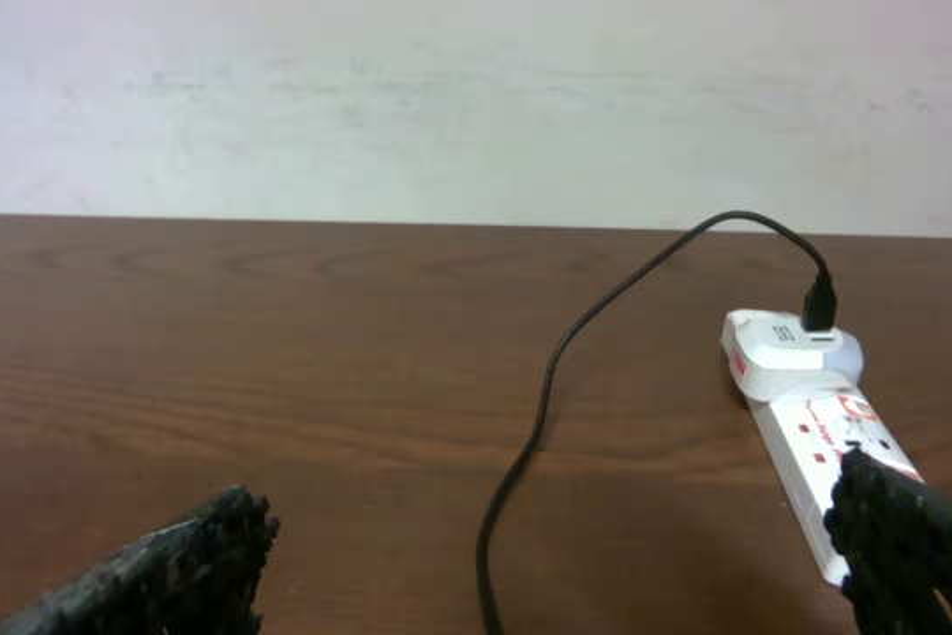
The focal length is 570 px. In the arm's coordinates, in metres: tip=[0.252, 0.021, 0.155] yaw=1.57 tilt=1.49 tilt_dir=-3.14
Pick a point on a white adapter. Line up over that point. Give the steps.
White adapter: pixel (797, 367)
Where the gripper would land: below the picture
Offset right in the picture: about 0.153 m
Offset up in the picture: about 0.203 m
Picture right, in the arm's axes = (cos(yaw), sin(yaw)) = (cos(1.57), sin(1.57)) = (0.001, 1.000)
Picture up, in the arm's axes = (-sin(yaw), cos(yaw)) = (-1.000, 0.001)
Move = offset right * picture right + offset up * picture up = 0.153 * (0.001, 1.000) + 0.203 * (-1.000, 0.001) = (-0.203, 0.153) m
Target = tip + move = (0.252, 0.021) + (-0.203, 0.153) = (0.049, 0.174) m
Distance to move = sqrt((-0.203)^2 + 0.153^2) = 0.254 m
Lined up already (within 0.02 m)? 0.254 >= 0.02, so no
